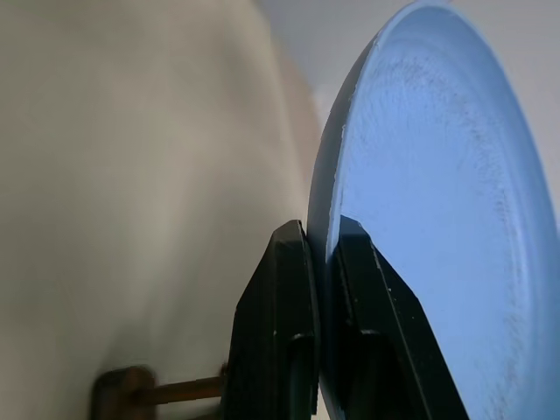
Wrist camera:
Estimate the camera's range to the spot at pixel (444, 115). [metres] Round it.
0.16
Estimate the camera's range to the spot at pixel (375, 175). [metres] Round it.
0.13
Estimate the camera's range to the spot at pixel (515, 223). [metres] Round it.
0.20
